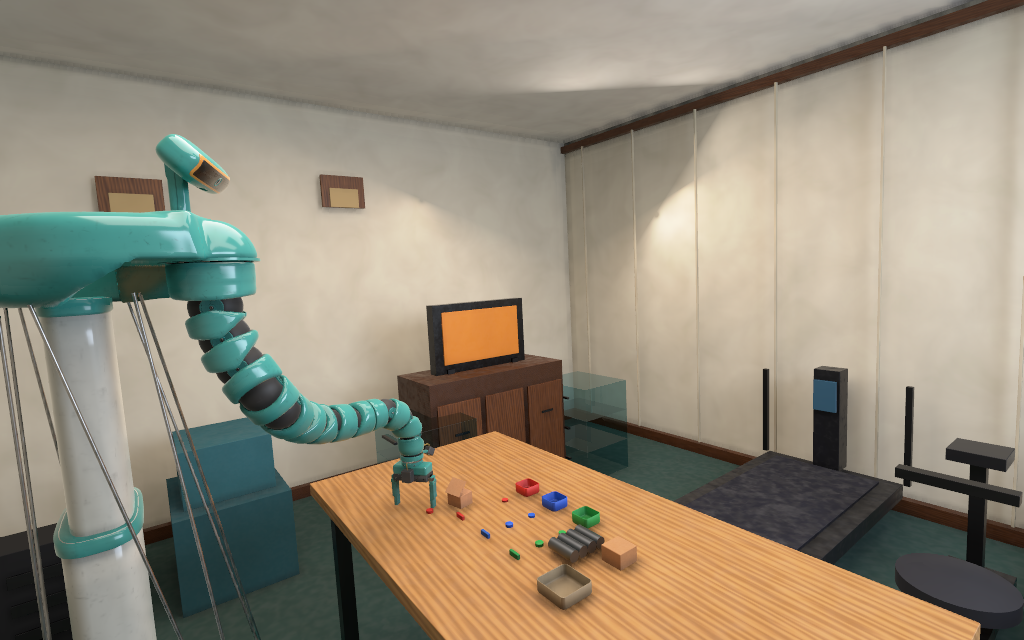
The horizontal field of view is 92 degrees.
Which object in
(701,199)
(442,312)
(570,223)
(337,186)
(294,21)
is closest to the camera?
(294,21)

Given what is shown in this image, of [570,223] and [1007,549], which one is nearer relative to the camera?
[1007,549]

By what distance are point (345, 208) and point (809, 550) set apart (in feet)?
11.09

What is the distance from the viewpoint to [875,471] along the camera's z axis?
2.89 meters

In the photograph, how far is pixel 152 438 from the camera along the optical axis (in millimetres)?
2923

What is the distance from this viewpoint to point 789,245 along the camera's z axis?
321.3 centimetres

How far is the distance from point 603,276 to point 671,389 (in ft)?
3.88

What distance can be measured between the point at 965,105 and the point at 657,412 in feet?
9.00

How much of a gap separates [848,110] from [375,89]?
2.88 meters

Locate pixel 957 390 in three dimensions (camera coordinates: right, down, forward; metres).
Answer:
(2.366, 0.374, 2.612)

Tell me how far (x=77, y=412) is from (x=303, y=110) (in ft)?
9.88

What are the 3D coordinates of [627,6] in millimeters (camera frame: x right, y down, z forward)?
(543, -1475, 2313)

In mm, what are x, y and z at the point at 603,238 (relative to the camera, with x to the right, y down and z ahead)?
(834, -743, 4484)

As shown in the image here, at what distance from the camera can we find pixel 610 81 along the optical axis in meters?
3.23

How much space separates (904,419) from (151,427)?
4.38 meters

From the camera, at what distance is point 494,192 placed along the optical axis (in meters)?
4.31

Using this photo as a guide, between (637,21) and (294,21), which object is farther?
(637,21)

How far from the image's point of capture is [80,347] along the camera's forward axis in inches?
36.04

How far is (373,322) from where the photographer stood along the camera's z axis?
370.5cm

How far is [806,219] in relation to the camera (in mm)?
3116

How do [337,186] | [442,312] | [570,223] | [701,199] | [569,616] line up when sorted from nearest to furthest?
1. [569,616]
2. [442,312]
3. [337,186]
4. [701,199]
5. [570,223]

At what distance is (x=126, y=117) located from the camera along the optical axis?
278.2cm

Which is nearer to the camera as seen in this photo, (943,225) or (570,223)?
(943,225)
